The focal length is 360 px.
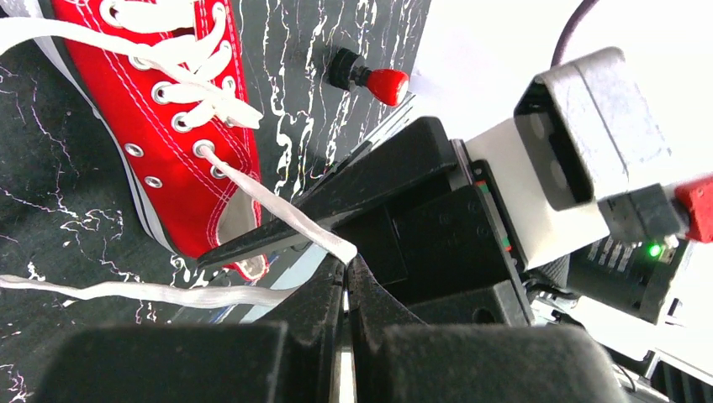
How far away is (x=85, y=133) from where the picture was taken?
17.7 cm

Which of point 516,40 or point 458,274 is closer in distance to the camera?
point 458,274

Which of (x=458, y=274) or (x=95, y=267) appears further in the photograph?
(x=95, y=267)

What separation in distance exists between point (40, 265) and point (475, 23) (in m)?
0.632

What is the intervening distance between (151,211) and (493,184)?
7.29 inches

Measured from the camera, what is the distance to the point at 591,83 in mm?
100

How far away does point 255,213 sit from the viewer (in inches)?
9.16

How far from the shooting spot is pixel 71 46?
0.414 feet

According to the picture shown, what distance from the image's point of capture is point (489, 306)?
128 mm

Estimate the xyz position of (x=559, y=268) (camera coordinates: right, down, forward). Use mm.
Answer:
(110, 33, 189)

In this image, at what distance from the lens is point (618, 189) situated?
0.099m

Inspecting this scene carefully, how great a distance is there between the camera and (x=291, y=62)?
1.008 feet

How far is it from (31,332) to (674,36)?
73.5 centimetres

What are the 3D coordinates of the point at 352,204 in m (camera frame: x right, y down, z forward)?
(0.001, 0.000, 0.152)

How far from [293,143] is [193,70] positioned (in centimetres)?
21.9

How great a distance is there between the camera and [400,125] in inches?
29.07

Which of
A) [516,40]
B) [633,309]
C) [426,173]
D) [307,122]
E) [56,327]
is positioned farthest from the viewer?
[516,40]

